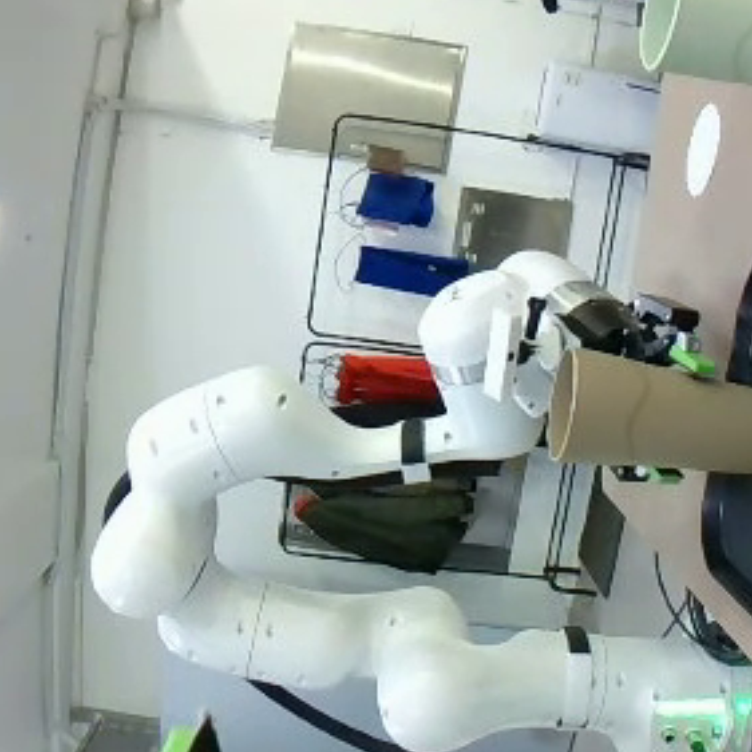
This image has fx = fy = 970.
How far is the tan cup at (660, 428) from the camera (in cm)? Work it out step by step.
True size: about 7.0 cm
Edges: (658, 463), (665, 367)
Size in the image = sqrt((665 - 658)^2 + (463 - 367)^2) = 96 px
Distance = focal length * true size / size in the image = 970 * 7.0 / 96 = 70.7 cm
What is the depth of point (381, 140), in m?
4.16
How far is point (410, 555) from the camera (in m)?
4.25
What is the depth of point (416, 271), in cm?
417.7
